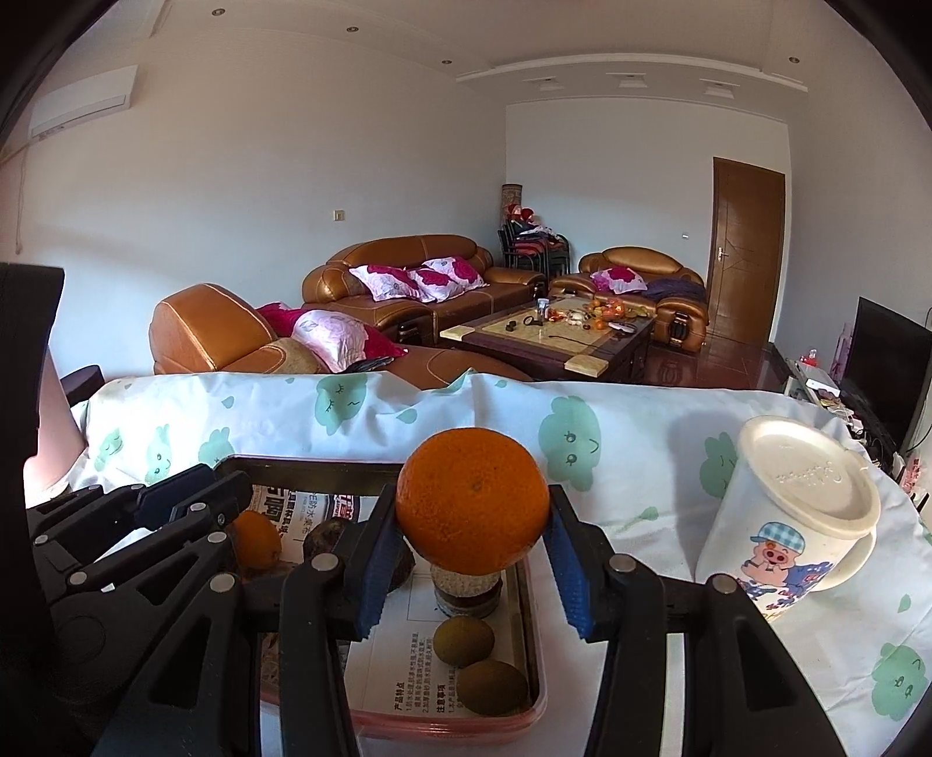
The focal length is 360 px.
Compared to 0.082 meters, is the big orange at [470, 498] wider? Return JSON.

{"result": false}

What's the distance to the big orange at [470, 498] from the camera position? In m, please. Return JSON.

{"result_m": 0.093}

